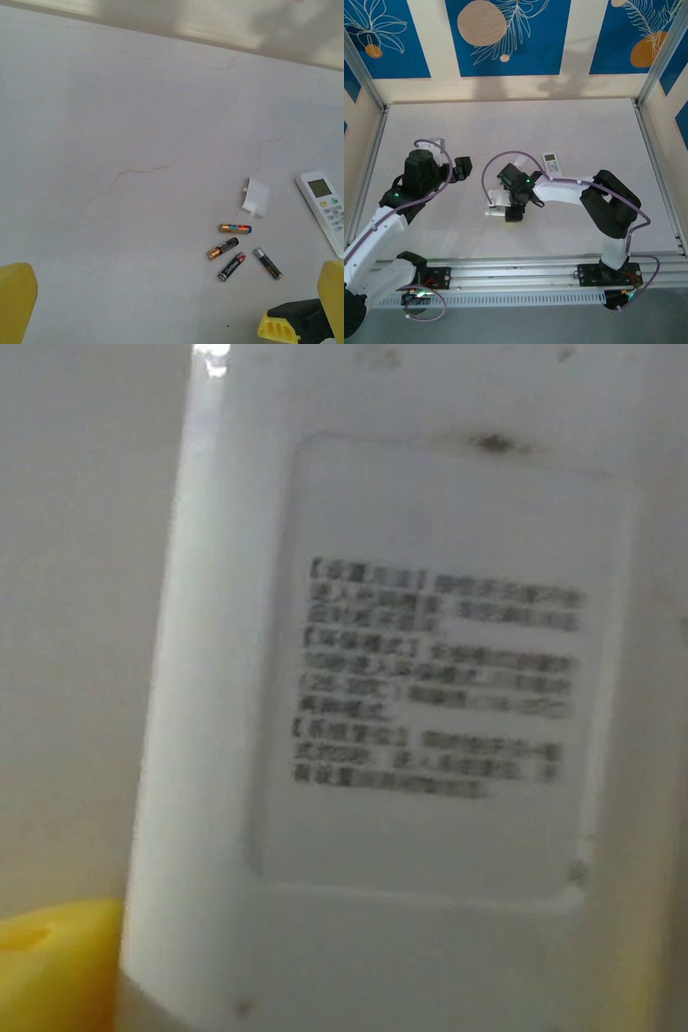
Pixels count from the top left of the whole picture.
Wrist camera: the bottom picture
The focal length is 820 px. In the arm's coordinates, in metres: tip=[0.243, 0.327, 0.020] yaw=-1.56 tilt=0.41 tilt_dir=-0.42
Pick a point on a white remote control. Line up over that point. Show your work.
White remote control: pixel (432, 671)
Where the gripper would land: (457, 941)
Gap right in the picture ≈ -0.005 m
Gap up in the picture ≈ 0.033 m
Picture right, in the arm's axes = (cos(yaw), sin(yaw)) = (cos(-1.56), sin(-1.56)) = (0.011, -1.000)
Picture up, in the arm's axes = (-sin(yaw), cos(yaw)) = (1.000, 0.011)
Move = gap right * picture right + gap up * picture up = -0.005 * (0.011, -1.000) + 0.033 * (1.000, 0.011) = (0.033, 0.005) m
Target = tip + move = (0.243, 0.327) + (0.033, 0.005) = (0.276, 0.332) m
Distance to move = sqrt(0.033^2 + 0.005^2) = 0.033 m
Lined up before the move (within 0.02 m)? 0.033 >= 0.02, so no
